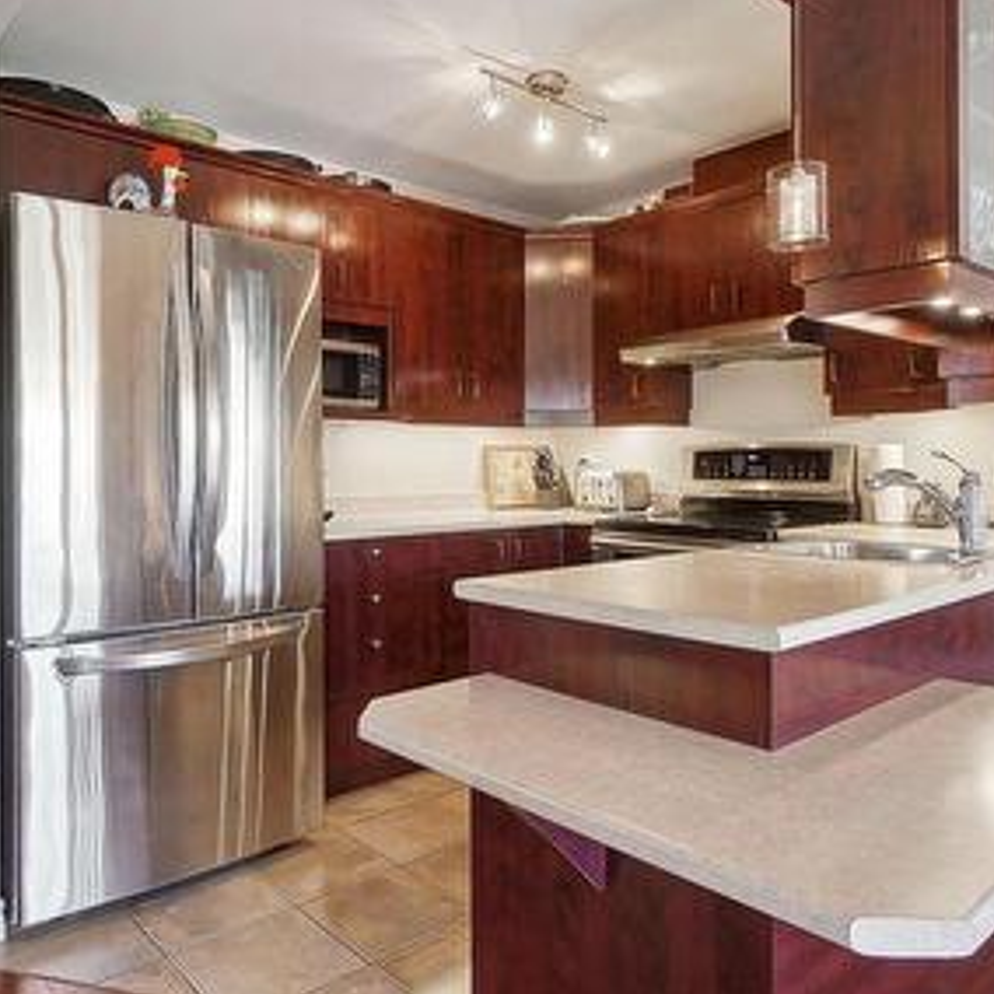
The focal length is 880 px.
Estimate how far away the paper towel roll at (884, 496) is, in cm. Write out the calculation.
Edge pixels: (888, 442), (888, 524)
Actual span: about 33.3 cm
Apparent span = 524 - 442 = 82 px
Distance from the camera = focal length * actual span / apparent span = 880 * 33.3 / 82 = 357.4 cm
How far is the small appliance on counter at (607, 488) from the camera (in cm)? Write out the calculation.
Edge pixels: (572, 480), (651, 499)
Actual span: about 40.0 cm
Apparent span = sqrt((651 - 572)^2 + (499 - 480)^2) = 81 px
Distance from the camera = focal length * actual span / apparent span = 880 * 40.0 / 81 = 434.6 cm
